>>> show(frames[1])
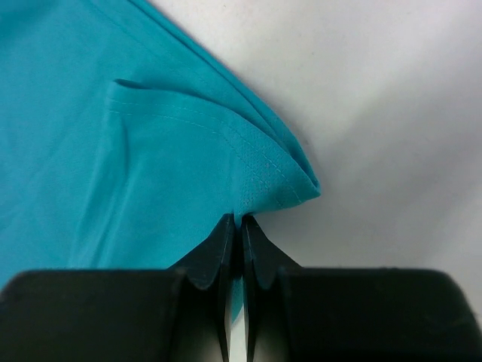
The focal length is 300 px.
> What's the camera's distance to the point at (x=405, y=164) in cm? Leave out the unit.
15.2
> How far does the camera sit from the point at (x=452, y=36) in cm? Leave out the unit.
14.2
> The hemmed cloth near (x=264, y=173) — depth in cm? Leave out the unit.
14.1
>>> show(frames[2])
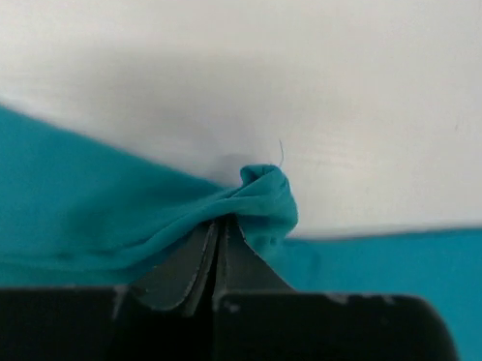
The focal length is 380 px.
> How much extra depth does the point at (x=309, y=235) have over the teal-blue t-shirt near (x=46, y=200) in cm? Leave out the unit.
4.5
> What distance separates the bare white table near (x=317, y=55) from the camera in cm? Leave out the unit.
16.9
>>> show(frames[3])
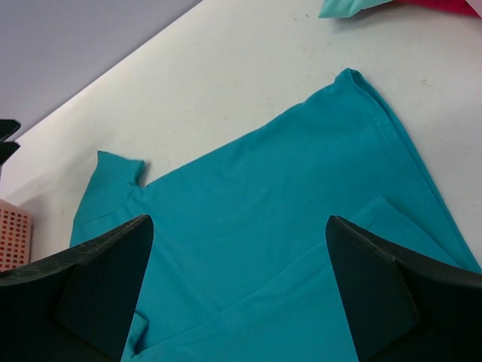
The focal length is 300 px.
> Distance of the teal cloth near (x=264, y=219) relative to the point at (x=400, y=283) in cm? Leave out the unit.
27.8
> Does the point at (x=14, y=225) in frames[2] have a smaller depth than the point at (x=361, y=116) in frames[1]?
yes
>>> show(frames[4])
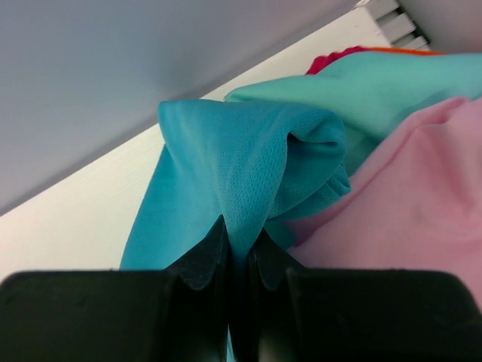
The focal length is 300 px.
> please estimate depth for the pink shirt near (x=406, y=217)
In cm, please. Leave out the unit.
19.1
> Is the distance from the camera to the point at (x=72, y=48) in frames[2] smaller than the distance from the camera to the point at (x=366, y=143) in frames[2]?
yes
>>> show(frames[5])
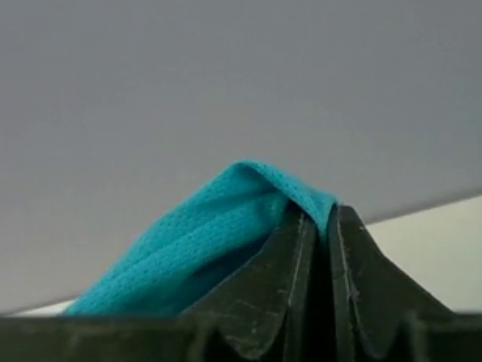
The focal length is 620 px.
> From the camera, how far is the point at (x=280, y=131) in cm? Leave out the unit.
67.0
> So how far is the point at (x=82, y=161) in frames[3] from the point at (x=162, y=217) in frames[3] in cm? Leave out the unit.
26.8
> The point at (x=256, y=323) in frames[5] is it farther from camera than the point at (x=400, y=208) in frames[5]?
no
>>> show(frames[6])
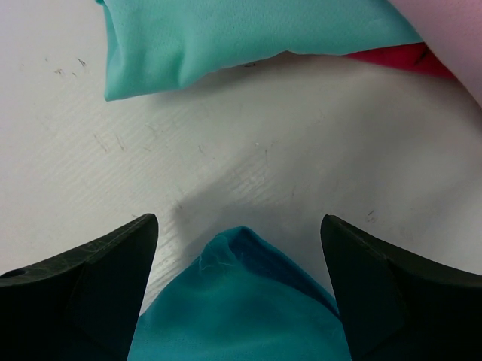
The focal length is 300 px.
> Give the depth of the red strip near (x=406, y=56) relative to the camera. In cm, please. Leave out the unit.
13.3
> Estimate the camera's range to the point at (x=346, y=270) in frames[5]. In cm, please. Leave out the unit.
9.7
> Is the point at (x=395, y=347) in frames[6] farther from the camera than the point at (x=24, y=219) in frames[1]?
no
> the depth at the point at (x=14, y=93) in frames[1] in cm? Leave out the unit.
19.3
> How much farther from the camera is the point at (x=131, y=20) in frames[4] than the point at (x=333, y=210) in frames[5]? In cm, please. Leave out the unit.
5.8
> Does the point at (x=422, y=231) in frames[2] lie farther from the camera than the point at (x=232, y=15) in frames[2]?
yes
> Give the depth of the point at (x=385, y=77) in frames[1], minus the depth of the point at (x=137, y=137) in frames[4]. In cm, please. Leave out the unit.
-17.2
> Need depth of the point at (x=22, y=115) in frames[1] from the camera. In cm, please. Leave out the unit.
19.1
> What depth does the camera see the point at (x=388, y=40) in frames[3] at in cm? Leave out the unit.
33.7
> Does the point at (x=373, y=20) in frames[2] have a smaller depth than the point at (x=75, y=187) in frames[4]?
yes
